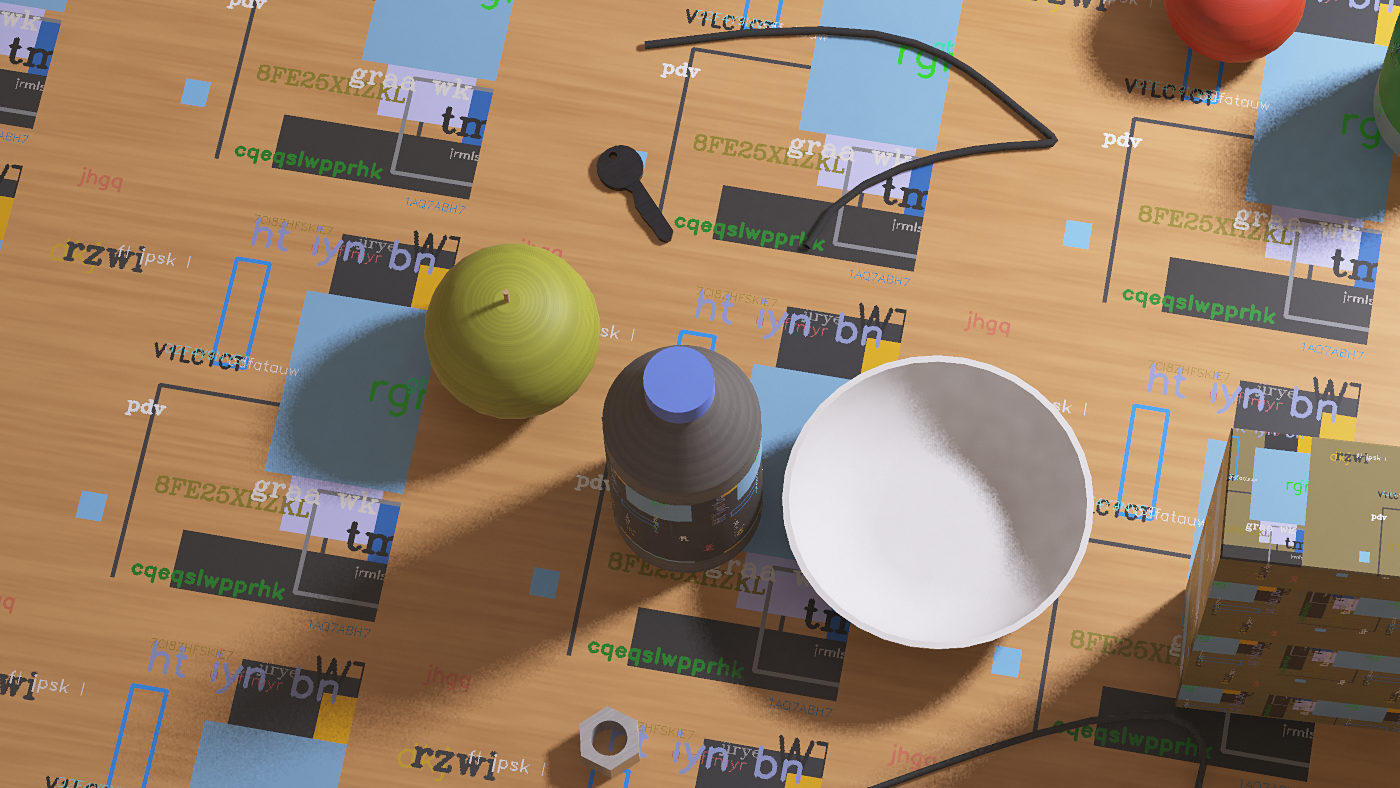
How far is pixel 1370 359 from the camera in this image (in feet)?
6.183

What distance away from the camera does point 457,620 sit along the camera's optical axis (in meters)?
1.849

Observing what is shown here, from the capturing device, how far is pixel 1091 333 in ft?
6.208

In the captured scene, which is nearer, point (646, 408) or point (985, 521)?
point (646, 408)

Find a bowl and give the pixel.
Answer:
[938,502]

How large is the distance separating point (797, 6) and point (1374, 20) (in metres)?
0.274

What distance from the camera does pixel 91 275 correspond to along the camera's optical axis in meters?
1.913

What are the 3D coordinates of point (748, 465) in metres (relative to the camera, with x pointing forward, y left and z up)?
(1.767, -0.021, -0.031)

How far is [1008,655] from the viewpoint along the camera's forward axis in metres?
1.837

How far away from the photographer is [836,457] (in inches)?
73.07

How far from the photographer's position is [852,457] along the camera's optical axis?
1860mm

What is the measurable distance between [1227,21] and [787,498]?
12.09 inches

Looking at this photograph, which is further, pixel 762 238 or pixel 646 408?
pixel 762 238

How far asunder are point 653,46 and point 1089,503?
31.6cm

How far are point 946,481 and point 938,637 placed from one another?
82 millimetres

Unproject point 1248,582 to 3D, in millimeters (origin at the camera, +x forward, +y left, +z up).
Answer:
(1657, -222, -76)

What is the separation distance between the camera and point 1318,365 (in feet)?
6.181
